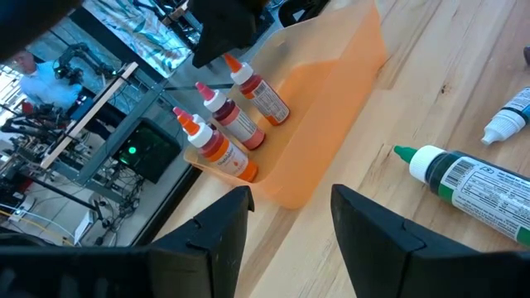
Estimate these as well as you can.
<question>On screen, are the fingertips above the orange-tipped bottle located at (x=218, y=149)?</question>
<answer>No.</answer>
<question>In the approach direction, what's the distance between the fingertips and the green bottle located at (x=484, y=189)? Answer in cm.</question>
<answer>4.1 cm.</answer>
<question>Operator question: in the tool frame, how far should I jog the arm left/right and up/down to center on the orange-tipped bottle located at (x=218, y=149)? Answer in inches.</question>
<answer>Left 2.6 in and down 1.8 in.</answer>
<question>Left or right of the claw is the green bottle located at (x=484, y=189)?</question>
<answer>Right.</answer>
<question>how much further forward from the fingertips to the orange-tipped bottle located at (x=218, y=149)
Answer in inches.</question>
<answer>7.6 in.</answer>
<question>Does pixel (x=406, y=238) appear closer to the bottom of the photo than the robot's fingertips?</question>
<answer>Yes.</answer>
